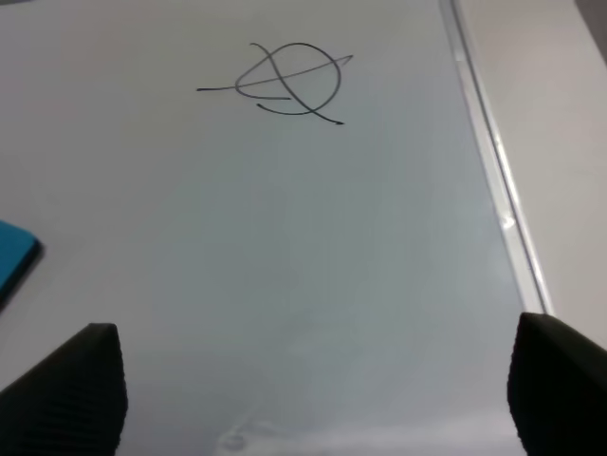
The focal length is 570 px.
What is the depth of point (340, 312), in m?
0.393
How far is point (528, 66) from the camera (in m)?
0.505
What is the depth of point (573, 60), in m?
0.502
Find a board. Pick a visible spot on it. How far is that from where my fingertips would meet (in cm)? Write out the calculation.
Where the fingertips would meet: at (323, 378), depth: about 12.0 cm
Board: at (332, 285), depth: about 40.6 cm
Ahead = object depth - fingertip depth = 40.6 - 12.0 = 28.6 cm
Right of the fingertips: about 1.7 cm
Down from the fingertips: about 0.8 cm
Straight-line distance = sqrt(ahead^2 + right^2 + down^2) = sqrt(28.6^2 + 1.7^2 + 0.8^2) = 28.7 cm
